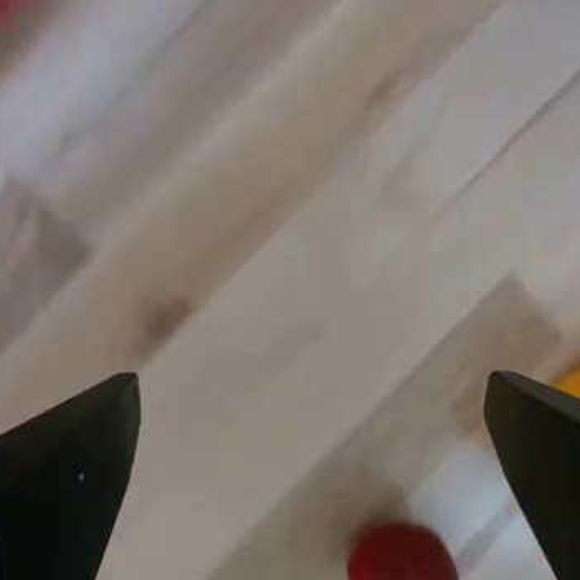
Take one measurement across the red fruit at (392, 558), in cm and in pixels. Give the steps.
Real size: about 4.6 cm
Opposite edges: (349, 558), (451, 558)
Apparent size = 451 - 349 = 102 px
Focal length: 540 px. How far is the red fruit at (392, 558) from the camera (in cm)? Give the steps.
Depth = focal length * real size / apparent size = 540 * 4.6 / 102 = 24.4 cm
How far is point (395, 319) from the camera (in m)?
0.24
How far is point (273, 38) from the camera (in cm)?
20.1
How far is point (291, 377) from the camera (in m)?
0.23
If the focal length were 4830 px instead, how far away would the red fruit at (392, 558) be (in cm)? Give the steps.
Depth = focal length * real size / apparent size = 4830 * 4.6 / 102 = 217.8 cm
